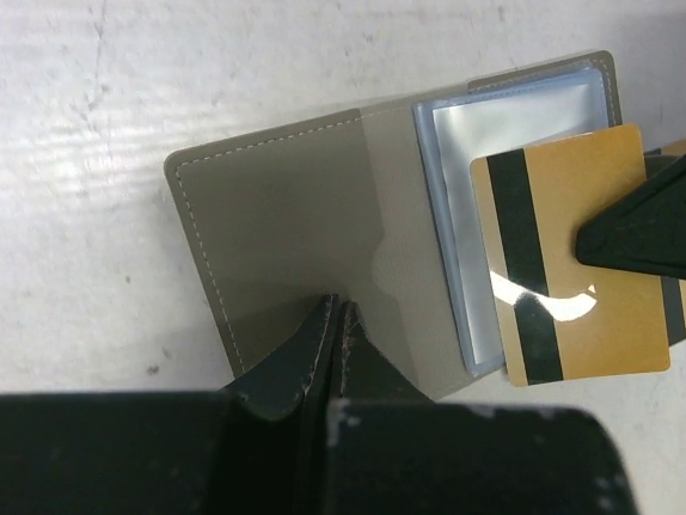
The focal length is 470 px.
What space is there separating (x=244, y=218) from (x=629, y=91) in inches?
6.04

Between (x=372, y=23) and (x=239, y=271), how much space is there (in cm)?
8.8

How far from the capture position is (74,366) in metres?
0.137

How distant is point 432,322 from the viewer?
163mm

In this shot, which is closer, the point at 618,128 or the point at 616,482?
the point at 616,482

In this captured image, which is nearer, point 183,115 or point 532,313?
point 183,115

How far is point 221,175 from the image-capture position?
138mm

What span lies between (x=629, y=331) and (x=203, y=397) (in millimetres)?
162

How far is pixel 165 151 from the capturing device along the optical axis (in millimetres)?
136

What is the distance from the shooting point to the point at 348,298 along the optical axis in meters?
0.153

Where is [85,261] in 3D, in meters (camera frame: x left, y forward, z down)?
(0.073, 0.134, 0.001)

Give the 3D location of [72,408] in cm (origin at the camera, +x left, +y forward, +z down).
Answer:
(1.9, 3.3, 1.1)

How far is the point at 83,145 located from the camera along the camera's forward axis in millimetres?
130

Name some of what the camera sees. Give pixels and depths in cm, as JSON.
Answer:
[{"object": "gold card", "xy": [569, 273], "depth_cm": 15.8}]

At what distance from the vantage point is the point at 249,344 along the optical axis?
147mm

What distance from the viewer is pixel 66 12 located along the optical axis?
12.5cm

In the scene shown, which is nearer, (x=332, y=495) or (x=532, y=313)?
(x=332, y=495)

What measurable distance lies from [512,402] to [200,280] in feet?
0.411
